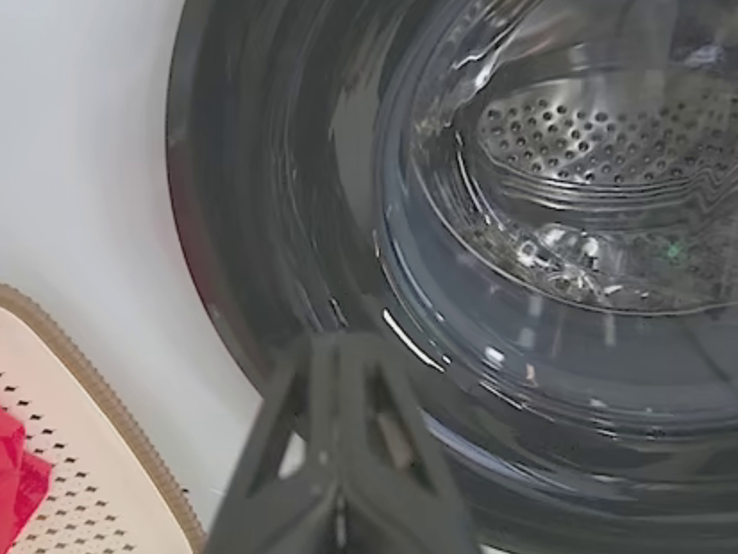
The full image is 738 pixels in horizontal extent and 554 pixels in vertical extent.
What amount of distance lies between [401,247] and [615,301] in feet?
0.441

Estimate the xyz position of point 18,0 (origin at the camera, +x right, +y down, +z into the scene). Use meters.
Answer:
(-0.179, -0.141, 0.428)

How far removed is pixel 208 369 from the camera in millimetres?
577

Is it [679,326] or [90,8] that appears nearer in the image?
[90,8]

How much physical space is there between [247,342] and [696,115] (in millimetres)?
270

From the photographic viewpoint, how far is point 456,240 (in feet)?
1.645

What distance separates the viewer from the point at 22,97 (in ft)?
1.526

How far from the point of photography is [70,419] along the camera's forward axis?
20.74 inches

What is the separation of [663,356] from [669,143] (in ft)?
0.439

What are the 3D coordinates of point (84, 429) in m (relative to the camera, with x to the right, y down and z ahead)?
(-0.174, 0.092, 0.532)

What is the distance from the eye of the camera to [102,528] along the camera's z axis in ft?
1.858

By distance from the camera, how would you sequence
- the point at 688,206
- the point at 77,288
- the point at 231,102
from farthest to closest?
the point at 77,288 > the point at 688,206 > the point at 231,102

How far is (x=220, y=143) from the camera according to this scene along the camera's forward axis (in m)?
0.426

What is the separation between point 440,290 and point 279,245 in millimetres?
103

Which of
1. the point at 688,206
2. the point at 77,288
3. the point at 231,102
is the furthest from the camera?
the point at 77,288

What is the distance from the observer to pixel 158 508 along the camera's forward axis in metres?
0.564

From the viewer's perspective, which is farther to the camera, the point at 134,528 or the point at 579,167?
the point at 134,528

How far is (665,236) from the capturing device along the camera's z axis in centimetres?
49.0

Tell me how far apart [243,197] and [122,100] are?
0.087 metres

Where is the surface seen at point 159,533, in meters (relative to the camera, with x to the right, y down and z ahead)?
(-0.137, 0.166, 0.572)

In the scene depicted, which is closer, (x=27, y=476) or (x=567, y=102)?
(x=567, y=102)

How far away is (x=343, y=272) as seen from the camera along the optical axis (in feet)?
1.561

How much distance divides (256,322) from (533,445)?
0.583 ft
